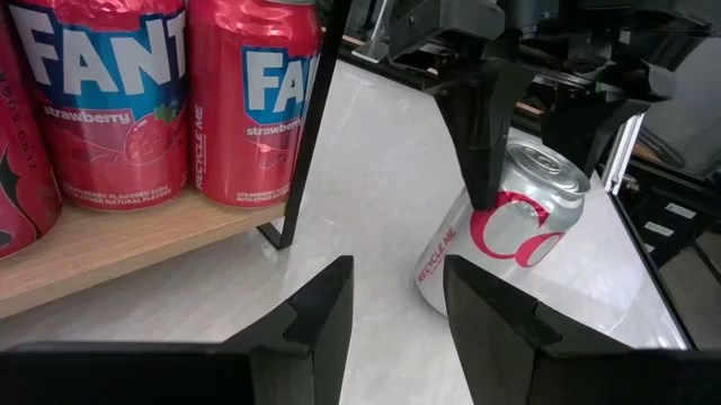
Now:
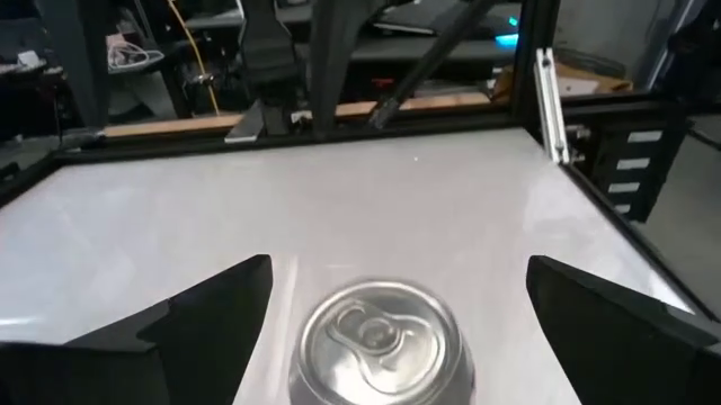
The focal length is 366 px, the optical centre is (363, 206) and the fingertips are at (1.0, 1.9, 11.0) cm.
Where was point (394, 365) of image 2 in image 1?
[553, 178]
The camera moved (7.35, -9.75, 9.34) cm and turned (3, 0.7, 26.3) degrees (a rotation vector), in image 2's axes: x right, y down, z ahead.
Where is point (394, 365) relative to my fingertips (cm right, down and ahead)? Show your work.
Match in image 1: (553, 178)
Lens distortion: small
With the camera's turn undone = (553, 178) rotated by (-3, -0.7, -26.3) degrees = (519, 118)
Disparity in y = 118 − 365 = -247 px
Pixels from centre = 118 − 206 = -88 px
Depth = (focal length × move down − pixels from centre × move ahead) / disparity = (366 × (-9.75) − (-88) × 9.34) / (-247) = (-3568.5 − (-821.92)) / (-247) = -2746.58 / (-247) = 11.1 cm
Right of the camera = (x − centre x) × depth / focal length = (394 − 363) × 11.1 / 366 = 0.9 cm
Down from the camera = (y − centre y) × depth / focal length = (365 − 206) × 11.1 / 366 = 4.8 cm
From the fingertips = (right, down, depth) − fingertips = (0.9, 4.8, 11.1) − (1.0, 1.9, 11.0) = (-0.1, 2.9, 0.1) cm
Would the fingertips close on that exact spot? no
